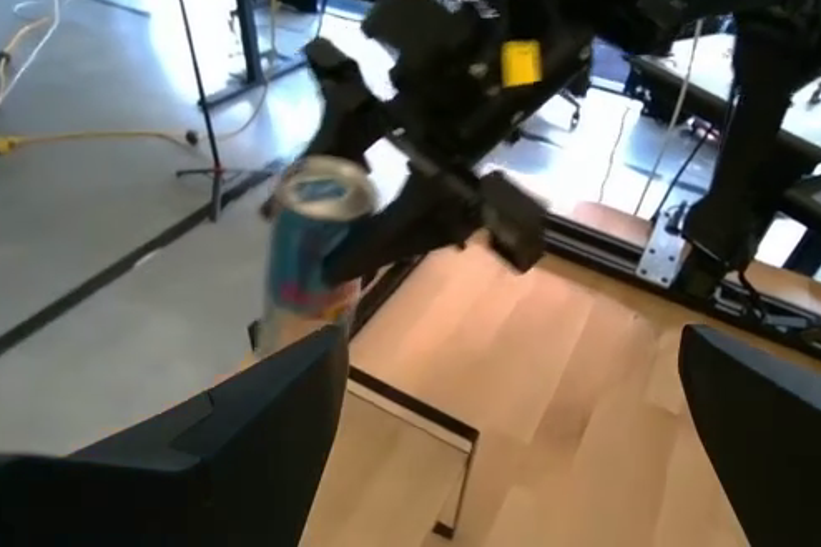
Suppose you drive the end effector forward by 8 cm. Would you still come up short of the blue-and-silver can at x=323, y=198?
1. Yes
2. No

1

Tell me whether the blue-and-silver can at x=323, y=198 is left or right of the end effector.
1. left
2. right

1

